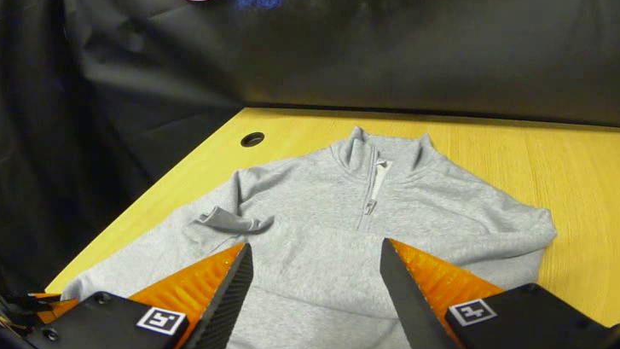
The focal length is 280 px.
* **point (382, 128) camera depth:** 52.0 cm
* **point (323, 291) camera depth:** 27.8 cm
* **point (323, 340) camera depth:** 23.7 cm
